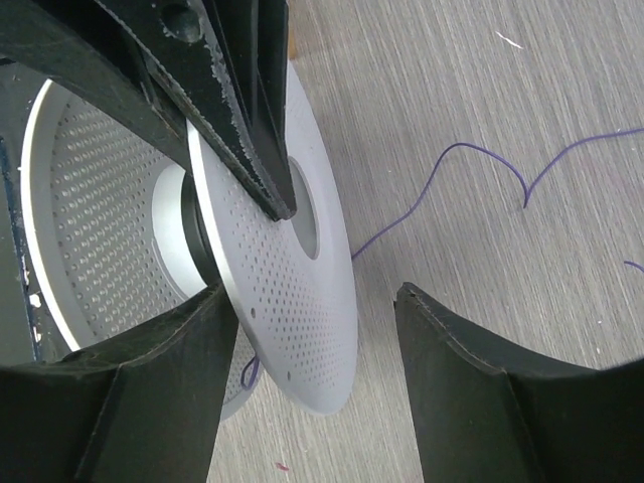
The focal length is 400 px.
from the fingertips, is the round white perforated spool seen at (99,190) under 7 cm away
no

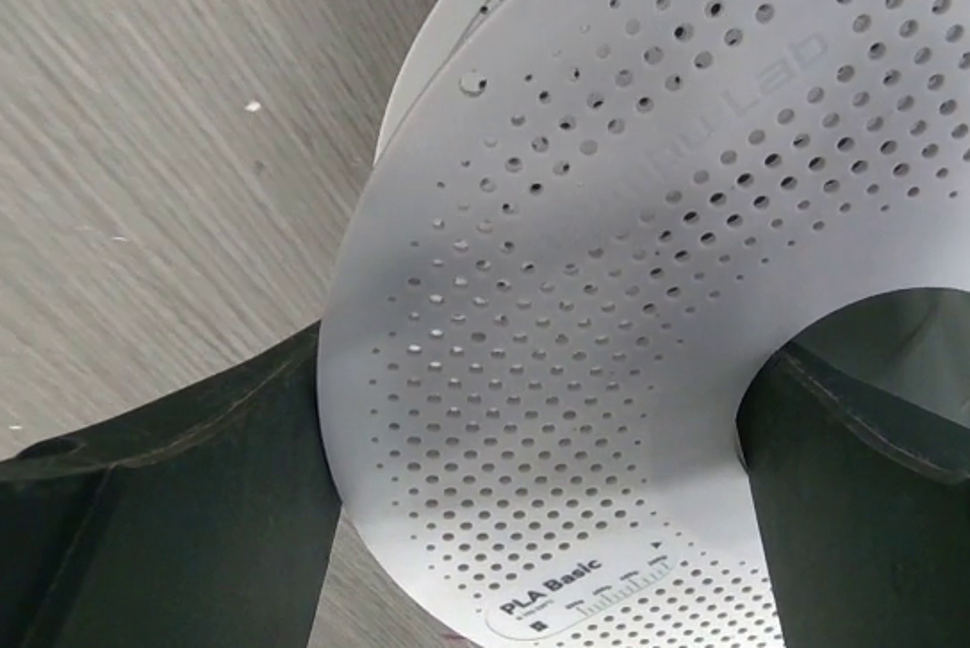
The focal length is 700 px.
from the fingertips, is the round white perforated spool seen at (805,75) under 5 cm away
no

